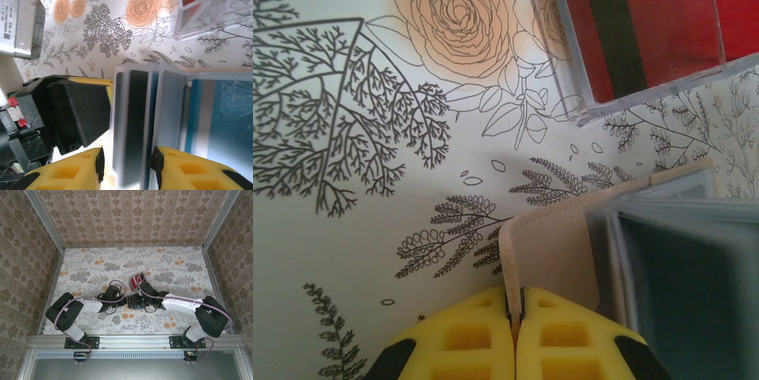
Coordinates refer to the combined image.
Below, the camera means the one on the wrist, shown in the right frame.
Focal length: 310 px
What is the Euclidean distance between the spot at pixel [618, 141] and the credit cards at [648, 40], in m? Answer in a sentence.
Answer: The credit cards at [648, 40] lies at a distance from the spot at pixel [618, 141] of about 0.043m.
The spot at pixel [491, 146] and the spot at pixel [335, 203]: which of them is farther from the lens? Answer in a sentence.
Answer: Checking the spot at pixel [491, 146] against the spot at pixel [335, 203], the farther from the camera turns out to be the spot at pixel [491, 146].
Estimate depth: the card holder at [558, 254]. Give it in m. Answer in a sentence.
Answer: The card holder at [558, 254] is at a depth of 0.107m.
hey which is further back, the credit cards at [648, 40] or the spot at pixel [305, 70]
Answer in a sentence.
Answer: Between the credit cards at [648, 40] and the spot at pixel [305, 70], the greater distance from the camera belongs to the credit cards at [648, 40].
Relative to the camera, is the spot at pixel [453, 320] farther off than the spot at pixel [618, 141]? True or false?
Answer: False.
Less than 0.04m between the lens and the spot at pixel [478, 214]? True or false?
Answer: False.
What's the distance to the spot at pixel [287, 335] from the camera position, in m? Answer in a sentence.
Answer: In this image, the depth of the spot at pixel [287, 335] is roughly 0.066m.
Measure the straight-line distance from the card holder at [558, 254] to the spot at pixel [287, 335]. Give it in m. Answer in a sentence.
Answer: The real-world distance between the card holder at [558, 254] and the spot at pixel [287, 335] is approximately 0.077m.
